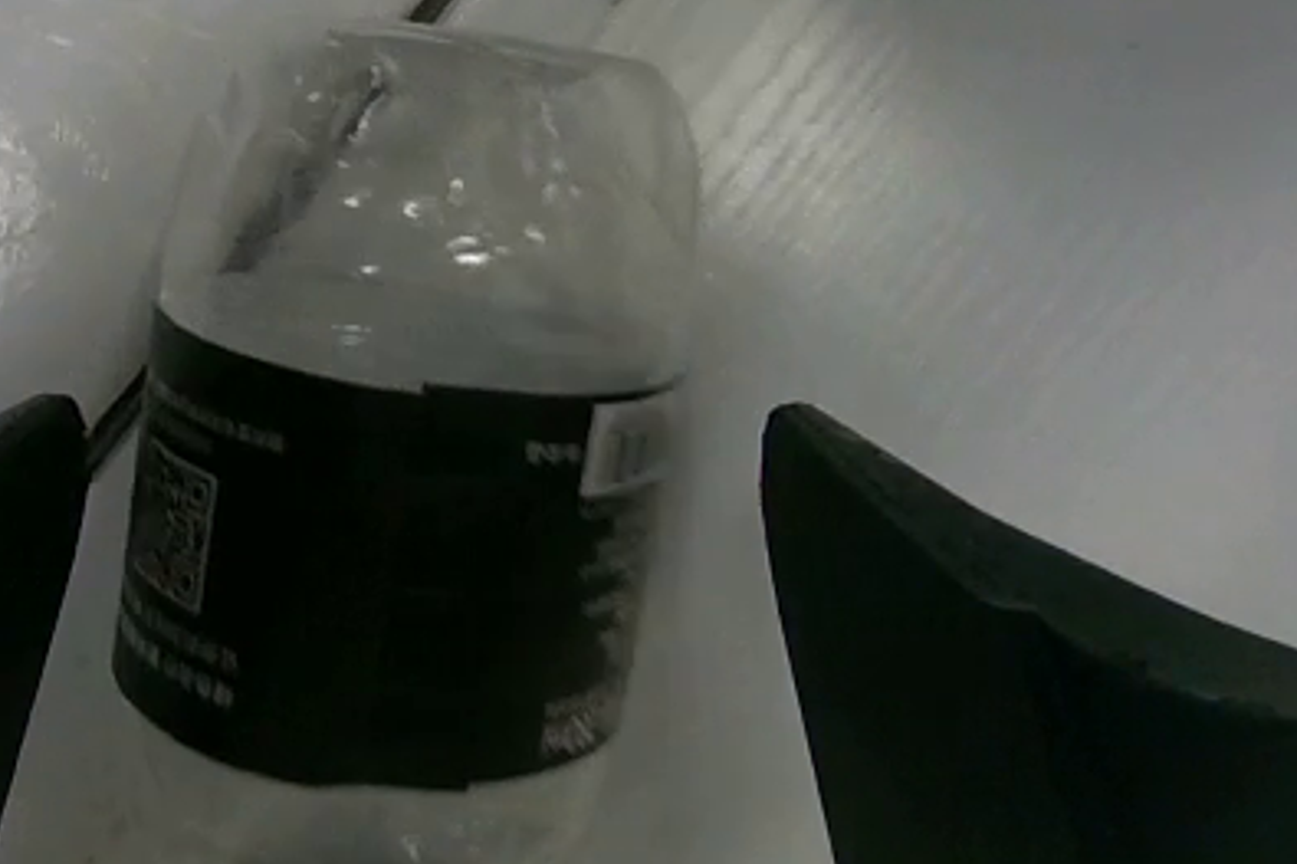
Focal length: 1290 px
(1) From this photo, how wide is the black label at [382, 586]? Measure in m.
Solution: 0.057 meters
